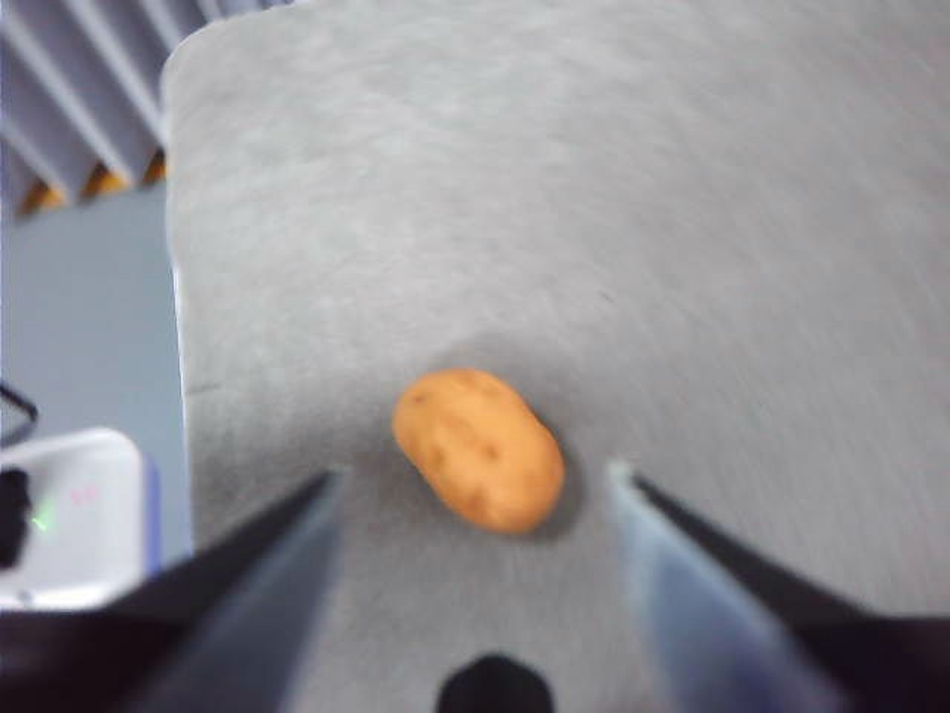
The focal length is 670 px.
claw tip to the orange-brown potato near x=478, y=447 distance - 16.5 cm
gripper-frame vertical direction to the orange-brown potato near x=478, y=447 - down
